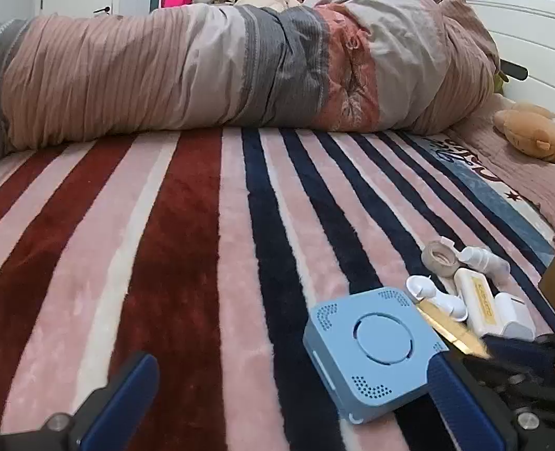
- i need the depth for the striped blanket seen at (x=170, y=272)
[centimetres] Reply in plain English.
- I'd say 25.1 centimeters.
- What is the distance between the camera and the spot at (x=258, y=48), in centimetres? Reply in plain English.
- About 47.9 centimeters from the camera.
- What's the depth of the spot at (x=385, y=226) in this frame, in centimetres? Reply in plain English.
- About 34.4 centimeters from the camera.
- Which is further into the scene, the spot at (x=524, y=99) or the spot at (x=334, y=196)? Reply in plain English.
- It's the spot at (x=524, y=99).
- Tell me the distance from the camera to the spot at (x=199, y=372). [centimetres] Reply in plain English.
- That's 17.8 centimeters.
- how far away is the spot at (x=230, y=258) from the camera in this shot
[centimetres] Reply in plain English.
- The camera is 27.3 centimeters from the spot at (x=230, y=258).
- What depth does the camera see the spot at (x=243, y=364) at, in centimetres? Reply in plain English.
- 18.7 centimeters from the camera.
